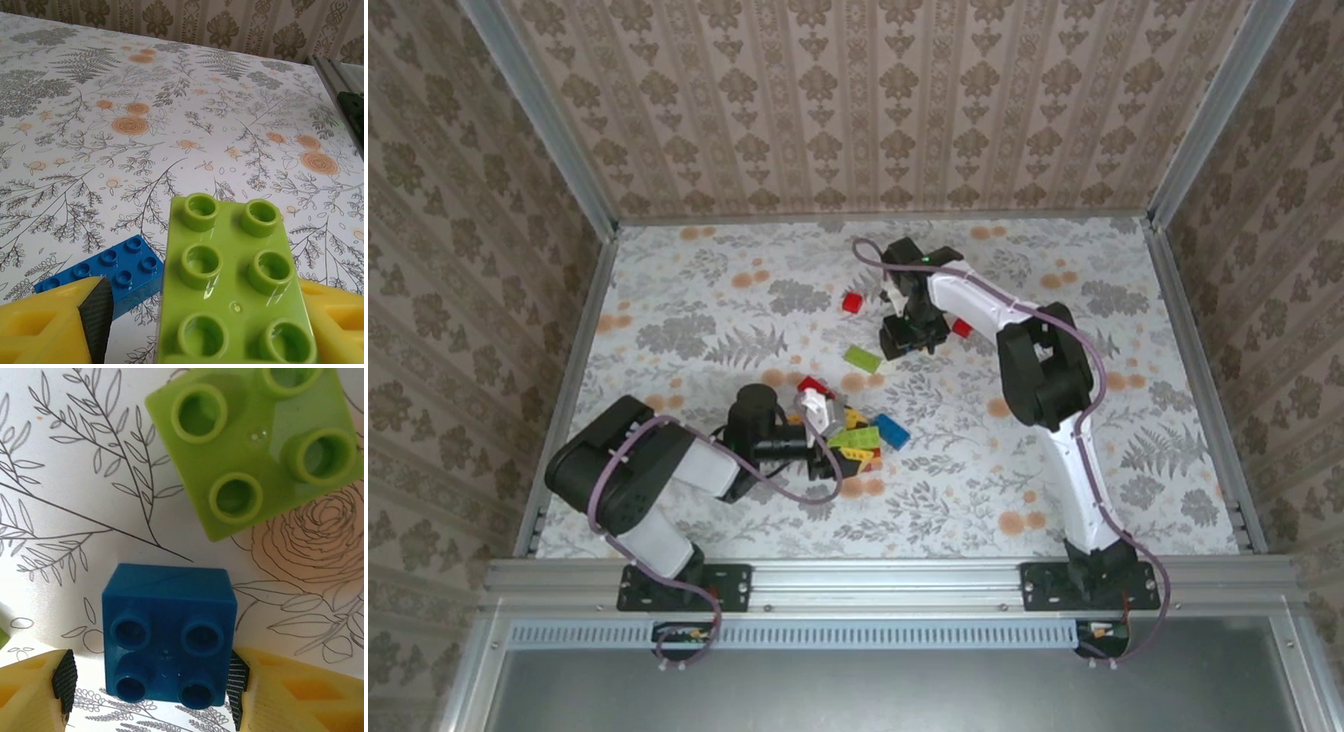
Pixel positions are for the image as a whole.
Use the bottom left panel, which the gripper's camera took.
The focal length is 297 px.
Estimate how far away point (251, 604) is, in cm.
8.6
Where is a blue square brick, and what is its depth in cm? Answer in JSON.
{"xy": [167, 642], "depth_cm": 7.0}
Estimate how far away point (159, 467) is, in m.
0.077
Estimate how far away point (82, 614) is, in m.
0.094
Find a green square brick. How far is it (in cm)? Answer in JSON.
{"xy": [255, 444], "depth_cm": 5.3}
